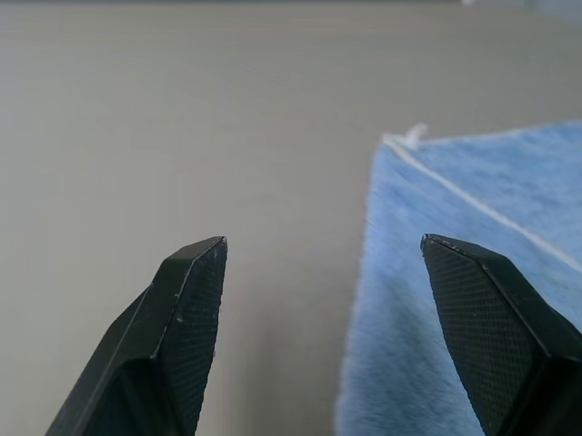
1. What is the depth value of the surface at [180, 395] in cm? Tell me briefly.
6.4 centimeters from the camera.
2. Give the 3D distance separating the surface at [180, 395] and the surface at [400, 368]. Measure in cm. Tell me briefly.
About 9.3 centimeters, straight-line.
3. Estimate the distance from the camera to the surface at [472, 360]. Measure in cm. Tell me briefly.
Close to 7.5 centimeters.
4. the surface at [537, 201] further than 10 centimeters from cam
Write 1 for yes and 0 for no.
1
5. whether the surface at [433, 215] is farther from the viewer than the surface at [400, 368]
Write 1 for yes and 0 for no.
1
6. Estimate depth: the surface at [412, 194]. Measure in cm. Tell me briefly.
About 20.0 centimeters.
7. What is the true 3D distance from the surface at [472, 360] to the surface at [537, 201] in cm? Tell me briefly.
Best guess: 17.1 centimeters.
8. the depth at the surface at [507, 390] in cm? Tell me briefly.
The surface at [507, 390] sits about 6.3 centimeters away.
